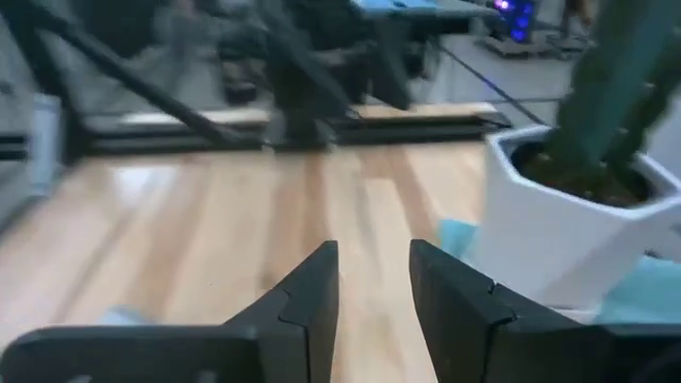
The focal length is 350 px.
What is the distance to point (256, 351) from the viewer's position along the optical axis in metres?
0.04

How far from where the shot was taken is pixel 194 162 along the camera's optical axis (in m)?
0.56

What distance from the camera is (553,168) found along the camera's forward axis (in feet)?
0.87

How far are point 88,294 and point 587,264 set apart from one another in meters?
0.46

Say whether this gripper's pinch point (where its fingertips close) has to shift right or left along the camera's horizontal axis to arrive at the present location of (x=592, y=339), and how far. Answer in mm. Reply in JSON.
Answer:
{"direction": "right", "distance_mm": 17}

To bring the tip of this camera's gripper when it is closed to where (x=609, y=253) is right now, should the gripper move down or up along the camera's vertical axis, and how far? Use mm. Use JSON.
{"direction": "down", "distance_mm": 25}

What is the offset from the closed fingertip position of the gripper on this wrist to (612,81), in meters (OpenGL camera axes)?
(0.158, 0.089, -0.104)

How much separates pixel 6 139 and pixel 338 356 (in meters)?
0.68

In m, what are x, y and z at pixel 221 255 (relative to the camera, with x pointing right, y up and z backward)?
(-0.136, -0.069, -0.390)

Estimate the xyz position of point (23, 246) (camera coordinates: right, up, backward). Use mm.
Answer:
(-375, -61, -403)

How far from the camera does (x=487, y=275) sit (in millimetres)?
319

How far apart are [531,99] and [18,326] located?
3544 millimetres

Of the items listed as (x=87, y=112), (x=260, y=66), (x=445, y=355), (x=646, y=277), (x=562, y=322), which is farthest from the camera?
(x=87, y=112)

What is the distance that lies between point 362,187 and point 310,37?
262 mm

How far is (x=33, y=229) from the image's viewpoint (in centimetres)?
42.8

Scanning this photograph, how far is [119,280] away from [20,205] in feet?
0.79

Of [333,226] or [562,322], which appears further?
[333,226]

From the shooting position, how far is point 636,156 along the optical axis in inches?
9.69

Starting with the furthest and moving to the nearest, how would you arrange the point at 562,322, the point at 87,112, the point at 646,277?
the point at 87,112 → the point at 646,277 → the point at 562,322

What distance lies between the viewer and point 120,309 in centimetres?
31.3

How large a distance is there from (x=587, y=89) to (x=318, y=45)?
194 millimetres

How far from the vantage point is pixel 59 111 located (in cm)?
51.8

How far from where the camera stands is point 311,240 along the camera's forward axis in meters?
0.41

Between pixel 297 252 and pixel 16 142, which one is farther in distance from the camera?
pixel 16 142

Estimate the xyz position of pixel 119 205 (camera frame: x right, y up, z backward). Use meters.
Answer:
(-0.303, -0.015, -0.466)

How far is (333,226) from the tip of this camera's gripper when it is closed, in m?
0.32

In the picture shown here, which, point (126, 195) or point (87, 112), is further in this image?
point (87, 112)
